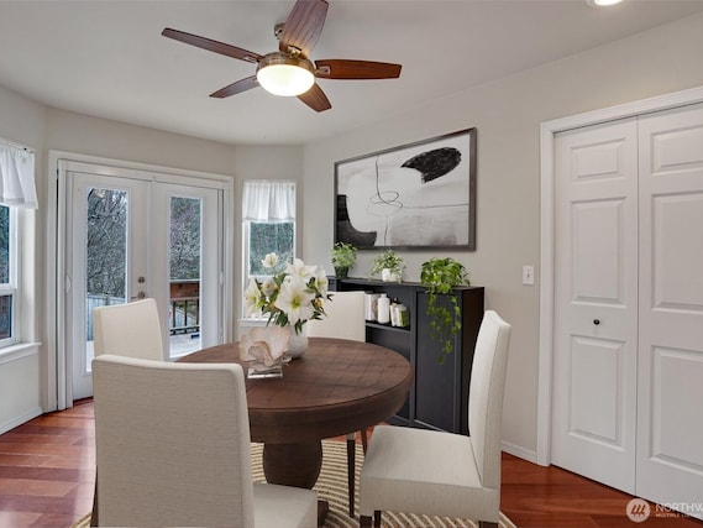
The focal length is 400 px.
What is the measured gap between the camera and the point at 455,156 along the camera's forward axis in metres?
2.95

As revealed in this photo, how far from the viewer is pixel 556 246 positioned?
249 cm

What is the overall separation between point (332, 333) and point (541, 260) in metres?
1.40

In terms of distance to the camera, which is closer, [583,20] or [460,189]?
[583,20]

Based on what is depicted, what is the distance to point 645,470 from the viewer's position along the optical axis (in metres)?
2.15

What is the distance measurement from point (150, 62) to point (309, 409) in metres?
2.36

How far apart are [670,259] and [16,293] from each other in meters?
4.38

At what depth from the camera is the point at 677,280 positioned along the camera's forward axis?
2.06m

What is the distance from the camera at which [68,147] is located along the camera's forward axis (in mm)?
3315

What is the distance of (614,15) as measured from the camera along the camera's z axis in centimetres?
198

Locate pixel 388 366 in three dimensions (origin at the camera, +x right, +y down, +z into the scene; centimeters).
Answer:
(16, 44, 172)

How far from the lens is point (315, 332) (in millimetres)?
2660

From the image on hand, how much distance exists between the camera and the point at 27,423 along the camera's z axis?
9.80 feet

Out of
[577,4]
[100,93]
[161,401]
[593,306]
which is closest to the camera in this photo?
[161,401]

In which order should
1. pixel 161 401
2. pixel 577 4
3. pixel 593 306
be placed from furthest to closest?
pixel 593 306
pixel 577 4
pixel 161 401

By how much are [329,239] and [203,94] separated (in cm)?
173

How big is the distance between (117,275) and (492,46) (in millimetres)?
3508

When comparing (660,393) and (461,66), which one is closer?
(660,393)

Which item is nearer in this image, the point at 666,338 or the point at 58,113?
the point at 666,338

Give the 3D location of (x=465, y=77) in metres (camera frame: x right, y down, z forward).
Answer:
(0.76, -1.25, 2.66)

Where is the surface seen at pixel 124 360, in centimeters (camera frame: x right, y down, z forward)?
(-55, 23, 95)

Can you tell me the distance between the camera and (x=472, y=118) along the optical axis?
2854 millimetres

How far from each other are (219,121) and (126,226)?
1.30 meters
